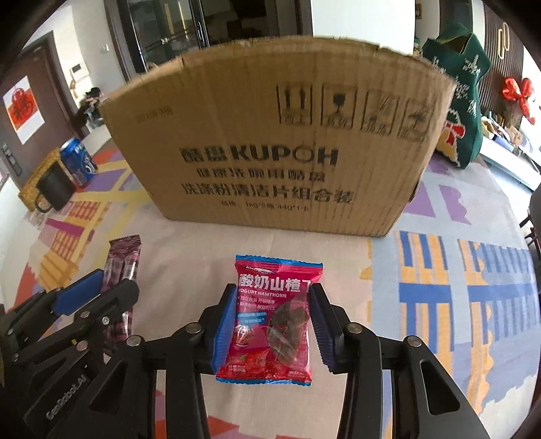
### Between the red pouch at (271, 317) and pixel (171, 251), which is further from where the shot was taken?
pixel (171, 251)

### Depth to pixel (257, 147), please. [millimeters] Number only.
113

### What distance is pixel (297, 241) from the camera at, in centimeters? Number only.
18.0

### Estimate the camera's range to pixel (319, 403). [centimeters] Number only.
10.5

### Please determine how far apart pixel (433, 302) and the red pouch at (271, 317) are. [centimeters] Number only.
14.2

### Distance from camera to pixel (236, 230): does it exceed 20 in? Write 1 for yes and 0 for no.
0

